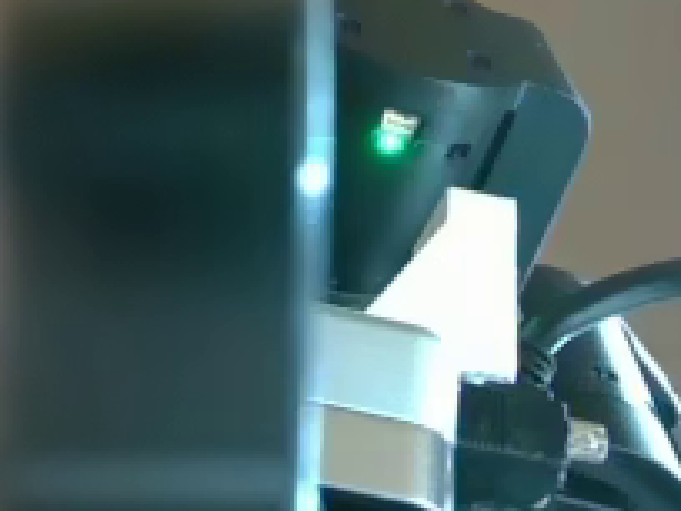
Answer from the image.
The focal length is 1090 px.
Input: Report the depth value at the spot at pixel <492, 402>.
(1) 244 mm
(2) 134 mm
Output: 2
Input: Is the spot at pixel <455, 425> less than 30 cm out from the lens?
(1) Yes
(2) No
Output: 1
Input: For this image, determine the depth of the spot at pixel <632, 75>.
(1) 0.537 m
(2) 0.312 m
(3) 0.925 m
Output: 3
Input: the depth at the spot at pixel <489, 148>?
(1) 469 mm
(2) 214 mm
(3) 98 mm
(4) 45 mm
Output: 2
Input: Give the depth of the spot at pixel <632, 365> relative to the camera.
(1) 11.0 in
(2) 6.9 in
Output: 1
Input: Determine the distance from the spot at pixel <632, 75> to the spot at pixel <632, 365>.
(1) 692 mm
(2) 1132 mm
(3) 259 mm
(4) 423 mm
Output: 1
